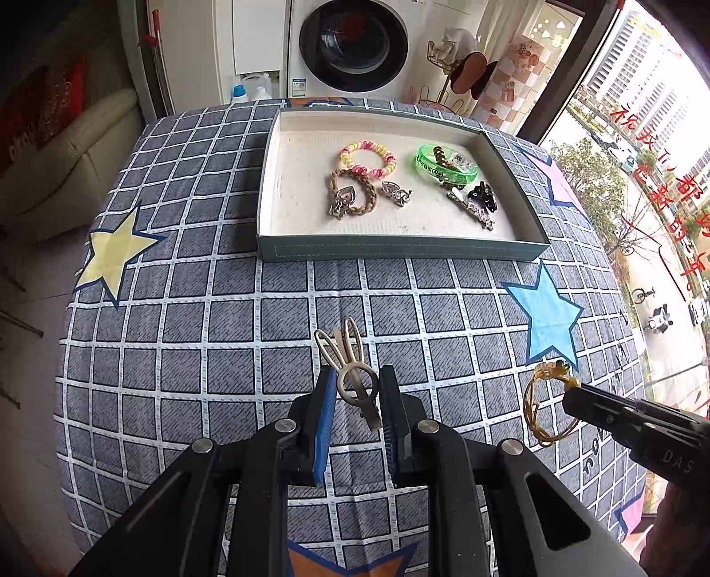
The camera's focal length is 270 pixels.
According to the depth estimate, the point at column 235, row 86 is 879 mm from the camera.
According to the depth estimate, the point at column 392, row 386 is 104 mm from the camera.
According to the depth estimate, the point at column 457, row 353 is 214 mm from the camera.
